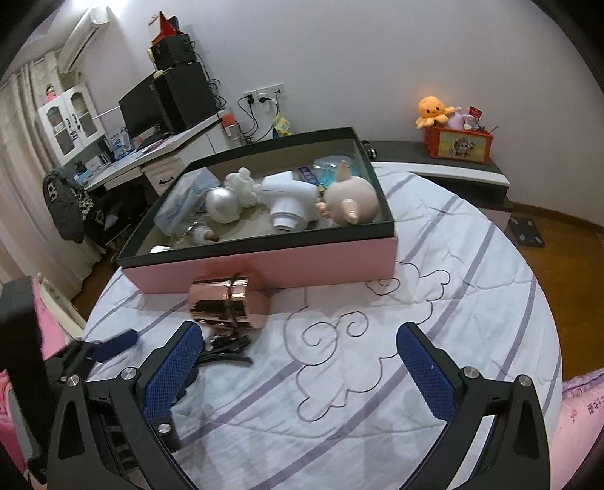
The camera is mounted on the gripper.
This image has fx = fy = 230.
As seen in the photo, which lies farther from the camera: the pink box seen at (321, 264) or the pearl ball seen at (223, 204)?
the pearl ball
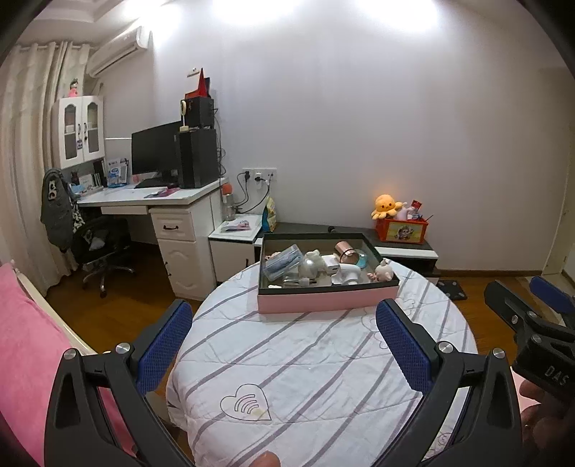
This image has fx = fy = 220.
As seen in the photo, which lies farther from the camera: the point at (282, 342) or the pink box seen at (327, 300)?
the pink box seen at (327, 300)
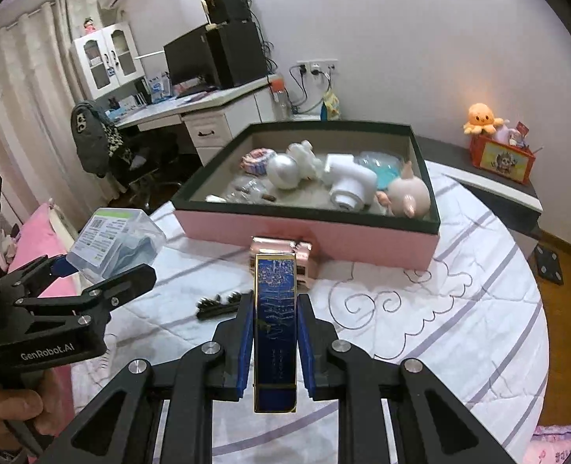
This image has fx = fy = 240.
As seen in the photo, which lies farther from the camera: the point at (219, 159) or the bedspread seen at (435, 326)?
the point at (219, 159)
